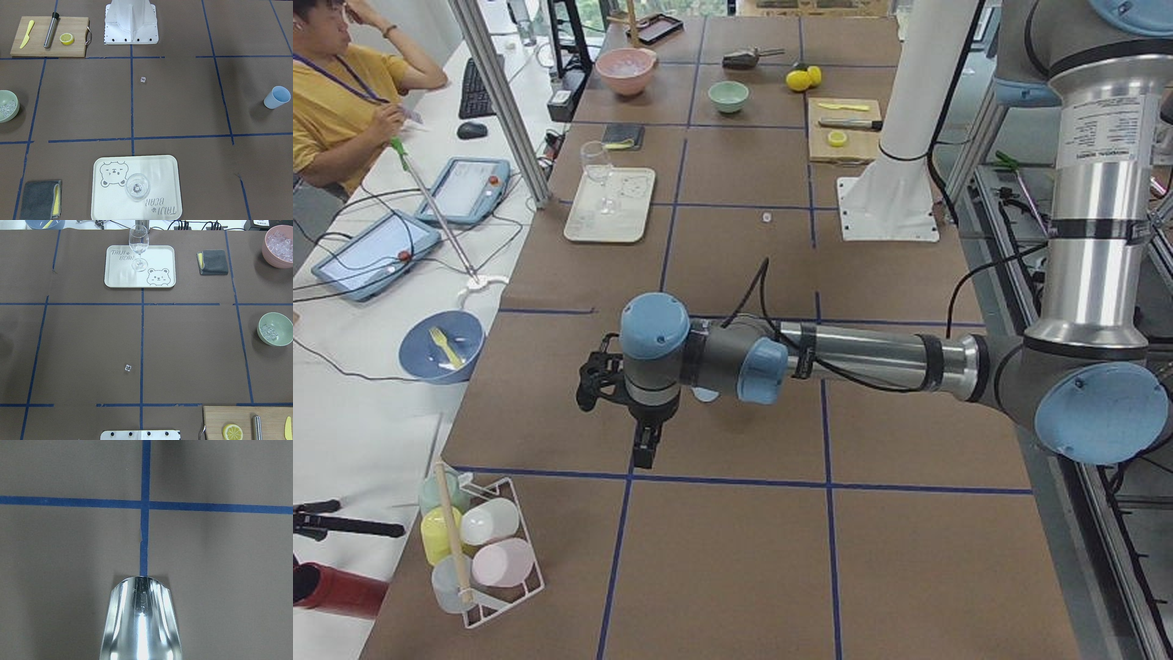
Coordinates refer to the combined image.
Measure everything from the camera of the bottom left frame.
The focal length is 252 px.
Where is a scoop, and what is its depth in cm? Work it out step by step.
Pixel: (140, 642)
Edge pixels: (102, 639), (179, 639)
Size in pixels = 179 - 102 = 77 px
True size: about 9.5 cm
Depth = focal length * true size / size in pixels = 252 * 9.5 / 77 = 31.1 cm
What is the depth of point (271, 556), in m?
0.334
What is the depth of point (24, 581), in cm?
31.0
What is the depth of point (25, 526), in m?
0.302
